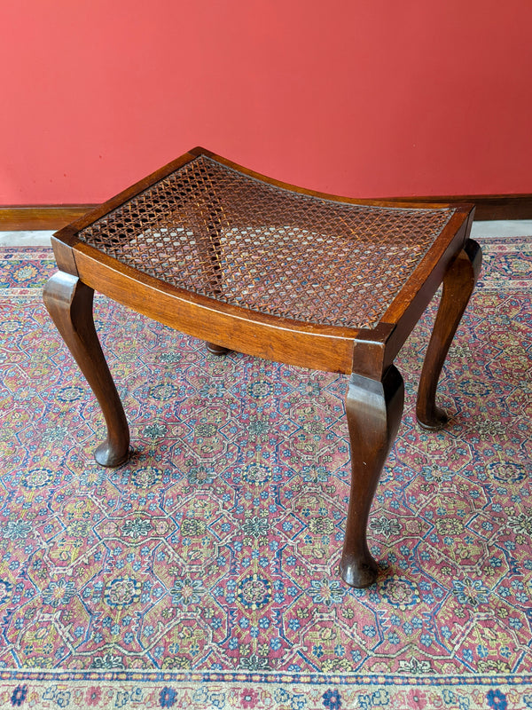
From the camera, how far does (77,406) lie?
5.43ft

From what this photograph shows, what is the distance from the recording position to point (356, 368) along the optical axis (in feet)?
3.18

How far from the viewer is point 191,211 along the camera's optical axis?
1320 mm

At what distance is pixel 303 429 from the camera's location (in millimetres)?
1566

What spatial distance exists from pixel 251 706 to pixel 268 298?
698 mm

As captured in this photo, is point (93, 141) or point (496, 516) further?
point (93, 141)

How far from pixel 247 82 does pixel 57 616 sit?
1761mm

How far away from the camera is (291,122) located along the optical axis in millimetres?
2205

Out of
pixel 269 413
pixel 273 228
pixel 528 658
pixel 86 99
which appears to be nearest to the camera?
pixel 528 658

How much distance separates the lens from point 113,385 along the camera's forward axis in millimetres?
1383

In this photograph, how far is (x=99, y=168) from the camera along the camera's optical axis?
232 centimetres

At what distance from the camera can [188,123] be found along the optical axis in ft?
7.27

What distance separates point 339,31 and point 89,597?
1.84m

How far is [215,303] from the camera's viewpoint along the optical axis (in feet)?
3.46

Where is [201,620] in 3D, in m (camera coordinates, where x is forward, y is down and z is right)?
(1.17, 0.50, -0.12)

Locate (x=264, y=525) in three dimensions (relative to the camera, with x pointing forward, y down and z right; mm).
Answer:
(1342, 371, -3)

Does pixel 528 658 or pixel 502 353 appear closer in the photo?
pixel 528 658

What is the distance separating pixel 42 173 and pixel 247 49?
2.95 feet

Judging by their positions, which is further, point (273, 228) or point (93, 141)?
point (93, 141)

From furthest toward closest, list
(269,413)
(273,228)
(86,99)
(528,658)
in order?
(86,99) → (269,413) → (273,228) → (528,658)

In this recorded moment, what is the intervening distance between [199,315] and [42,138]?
62.3 inches

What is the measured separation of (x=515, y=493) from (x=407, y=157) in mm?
1365

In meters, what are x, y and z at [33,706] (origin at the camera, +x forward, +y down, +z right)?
(1.06, 0.60, -0.40)
